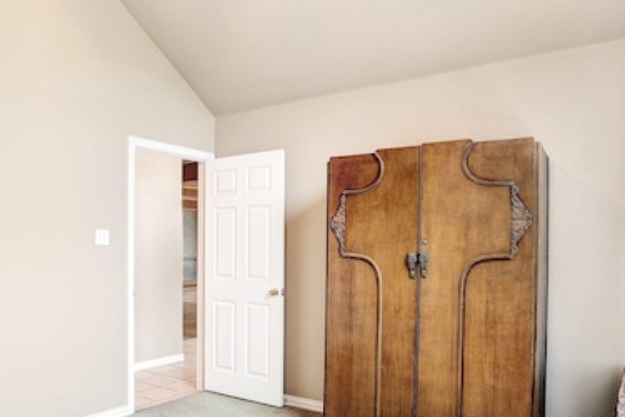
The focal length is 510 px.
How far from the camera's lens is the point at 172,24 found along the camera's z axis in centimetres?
388

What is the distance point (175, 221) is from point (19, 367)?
285 cm

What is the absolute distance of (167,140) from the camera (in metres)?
4.16

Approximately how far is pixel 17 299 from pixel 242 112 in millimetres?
2442

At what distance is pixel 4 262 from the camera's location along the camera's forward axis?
117 inches

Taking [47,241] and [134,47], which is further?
[134,47]

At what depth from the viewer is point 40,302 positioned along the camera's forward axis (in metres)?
3.15

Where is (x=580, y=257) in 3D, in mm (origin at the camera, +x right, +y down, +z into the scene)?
(1560, 305, 3198)

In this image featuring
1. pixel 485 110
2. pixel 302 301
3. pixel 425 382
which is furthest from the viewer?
pixel 302 301

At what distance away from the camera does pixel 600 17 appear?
10.2ft

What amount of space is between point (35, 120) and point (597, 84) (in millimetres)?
3457

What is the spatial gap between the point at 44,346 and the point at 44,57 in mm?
1941

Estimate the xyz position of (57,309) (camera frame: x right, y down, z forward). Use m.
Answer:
(-1.76, 0.69, 3.25)

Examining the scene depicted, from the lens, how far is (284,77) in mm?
4068

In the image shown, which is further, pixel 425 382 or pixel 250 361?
pixel 250 361

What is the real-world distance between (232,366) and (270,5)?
111 inches

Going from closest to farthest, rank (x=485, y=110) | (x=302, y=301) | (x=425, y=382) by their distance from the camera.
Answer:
1. (x=425, y=382)
2. (x=485, y=110)
3. (x=302, y=301)

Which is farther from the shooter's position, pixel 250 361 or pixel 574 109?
pixel 250 361

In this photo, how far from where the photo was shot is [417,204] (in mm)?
3098

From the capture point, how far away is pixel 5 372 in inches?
115

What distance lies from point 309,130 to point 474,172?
63.0 inches

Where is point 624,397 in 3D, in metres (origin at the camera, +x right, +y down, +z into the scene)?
(1.37, 0.85, 2.38)

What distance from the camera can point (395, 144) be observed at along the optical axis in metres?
3.81
